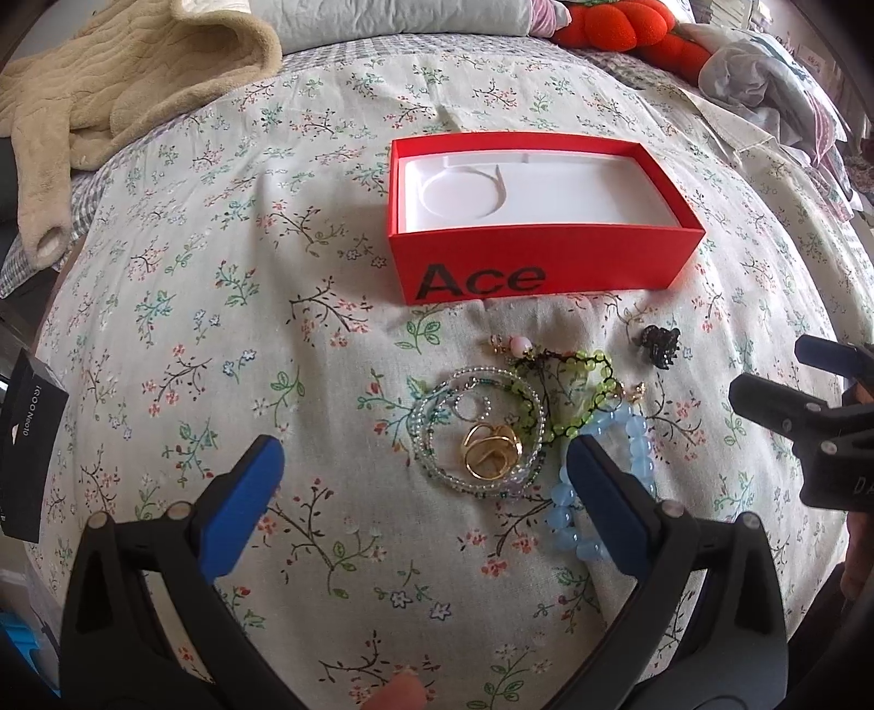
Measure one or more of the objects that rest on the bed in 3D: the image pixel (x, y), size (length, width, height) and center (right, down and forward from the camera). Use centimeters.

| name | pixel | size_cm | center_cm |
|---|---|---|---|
| black hair claw clip | [662, 344] | [2.5, 1.7, 2.8] | [12.7, -0.2, 16.5] |

